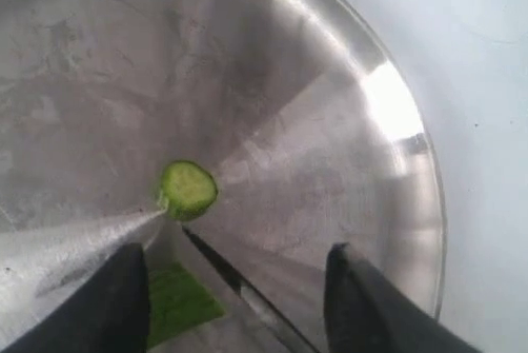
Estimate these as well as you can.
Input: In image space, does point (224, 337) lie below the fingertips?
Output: yes
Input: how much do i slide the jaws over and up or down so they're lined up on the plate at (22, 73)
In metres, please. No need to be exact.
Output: left 0.09 / up 0.02
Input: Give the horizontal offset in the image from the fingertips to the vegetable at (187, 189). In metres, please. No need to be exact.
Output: left 0.02
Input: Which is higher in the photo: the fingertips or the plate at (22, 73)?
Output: the plate at (22, 73)
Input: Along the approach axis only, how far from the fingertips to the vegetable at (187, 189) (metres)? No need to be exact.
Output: 0.09
